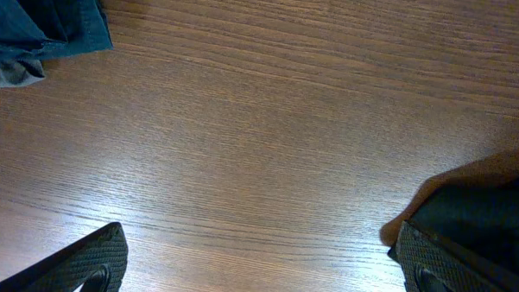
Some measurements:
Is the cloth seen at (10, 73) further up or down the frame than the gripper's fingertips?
up
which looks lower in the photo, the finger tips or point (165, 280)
point (165, 280)
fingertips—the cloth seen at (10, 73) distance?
9.3 in
